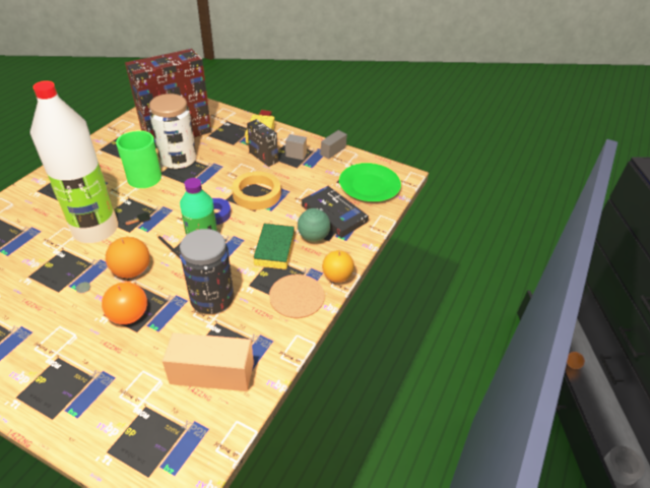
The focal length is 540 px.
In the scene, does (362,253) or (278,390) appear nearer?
(278,390)

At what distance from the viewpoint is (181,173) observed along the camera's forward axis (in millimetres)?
1233

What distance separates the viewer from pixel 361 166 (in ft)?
4.128

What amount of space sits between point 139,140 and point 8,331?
0.477 m

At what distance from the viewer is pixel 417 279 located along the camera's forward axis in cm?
228.5

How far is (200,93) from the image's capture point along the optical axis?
1.268 meters

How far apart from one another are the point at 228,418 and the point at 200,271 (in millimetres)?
230

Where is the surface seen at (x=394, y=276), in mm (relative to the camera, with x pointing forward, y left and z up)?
(2293, -298, -137)

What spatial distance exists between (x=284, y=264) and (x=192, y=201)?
0.205 m

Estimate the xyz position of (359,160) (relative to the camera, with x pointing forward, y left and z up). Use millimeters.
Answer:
(1296, -82, 202)

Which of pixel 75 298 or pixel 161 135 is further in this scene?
pixel 161 135

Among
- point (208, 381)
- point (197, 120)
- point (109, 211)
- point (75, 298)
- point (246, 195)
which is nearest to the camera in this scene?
point (208, 381)

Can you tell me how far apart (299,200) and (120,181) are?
399mm

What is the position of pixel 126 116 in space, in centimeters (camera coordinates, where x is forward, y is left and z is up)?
(139.1, 50.7, 32.6)

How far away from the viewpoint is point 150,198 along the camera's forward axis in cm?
116.7

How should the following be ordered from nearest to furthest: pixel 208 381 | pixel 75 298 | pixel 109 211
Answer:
pixel 208 381 < pixel 75 298 < pixel 109 211

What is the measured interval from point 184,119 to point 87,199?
0.285 metres

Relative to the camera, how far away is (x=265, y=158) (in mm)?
1251

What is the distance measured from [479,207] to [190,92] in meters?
1.762

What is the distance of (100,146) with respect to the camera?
4.241ft

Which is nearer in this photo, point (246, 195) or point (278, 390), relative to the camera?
point (278, 390)

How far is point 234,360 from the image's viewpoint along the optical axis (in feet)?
2.654

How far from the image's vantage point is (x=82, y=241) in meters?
1.064
